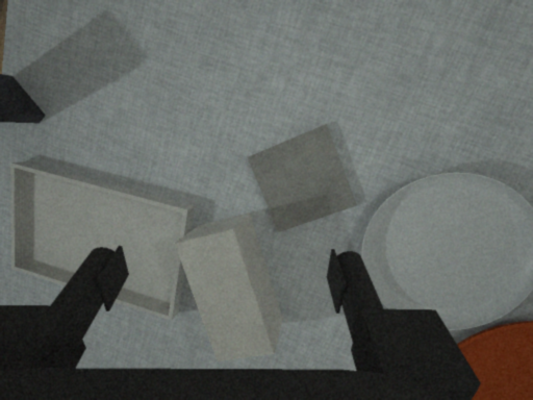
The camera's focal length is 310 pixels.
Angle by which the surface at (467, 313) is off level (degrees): 38
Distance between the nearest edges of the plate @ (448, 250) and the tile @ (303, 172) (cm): 2.0
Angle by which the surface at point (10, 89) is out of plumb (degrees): 0
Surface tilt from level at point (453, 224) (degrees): 0
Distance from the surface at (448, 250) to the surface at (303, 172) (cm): 17.5
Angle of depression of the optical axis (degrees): 73
